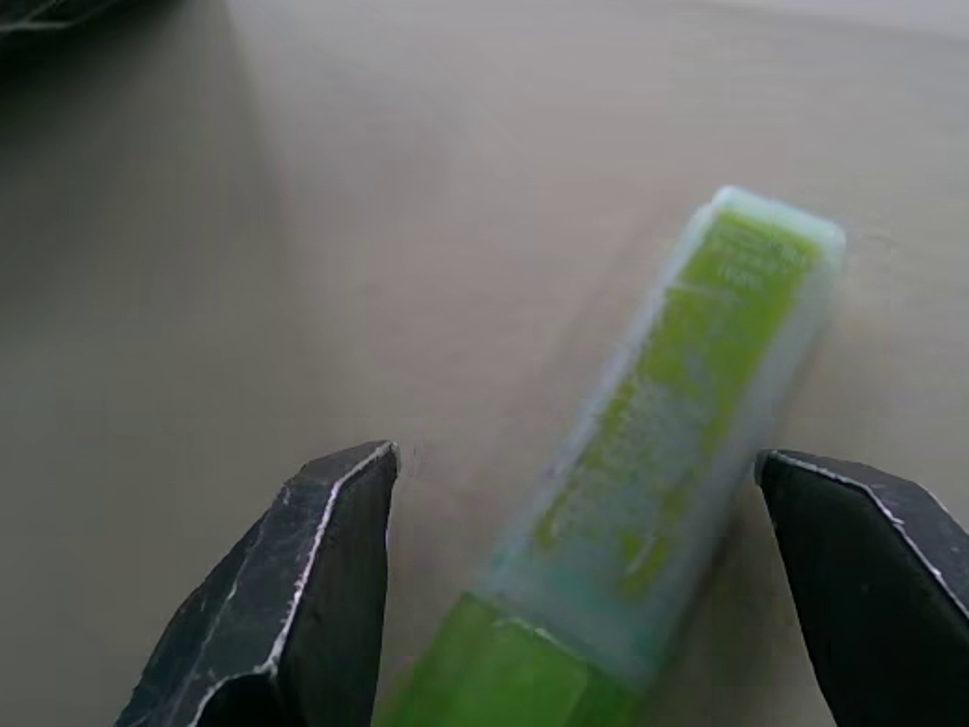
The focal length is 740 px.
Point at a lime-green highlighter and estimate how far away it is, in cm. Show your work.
Location: (655, 463)
Endpoints: (557, 466), (709, 561)
Size in the image = √((709 - 557)² + (561 - 466)²) = 179 px
Physical size ≈ 2.4 cm
Depth = focal length · physical size / size in the image = 740 · 2.4 / 179 = 9.9 cm
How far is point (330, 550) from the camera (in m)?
0.07
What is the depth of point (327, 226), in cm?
14.2
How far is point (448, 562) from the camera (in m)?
0.11
